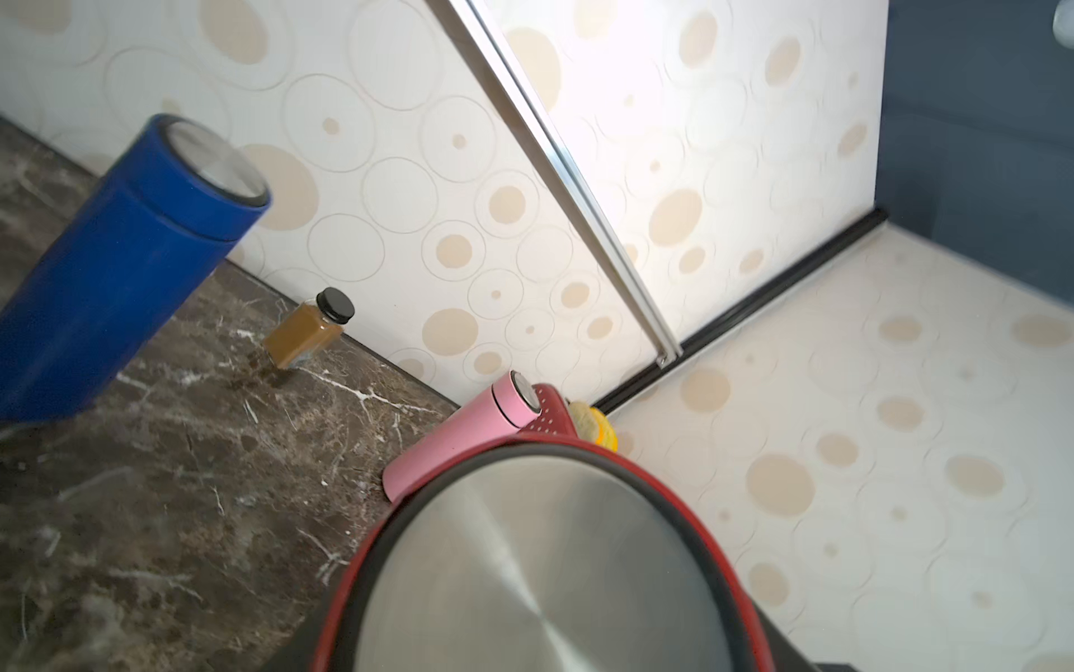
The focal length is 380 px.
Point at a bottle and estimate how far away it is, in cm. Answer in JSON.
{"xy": [311, 327], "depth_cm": 43.7}
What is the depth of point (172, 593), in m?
0.27
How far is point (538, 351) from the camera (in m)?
0.81
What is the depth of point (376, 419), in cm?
54.9
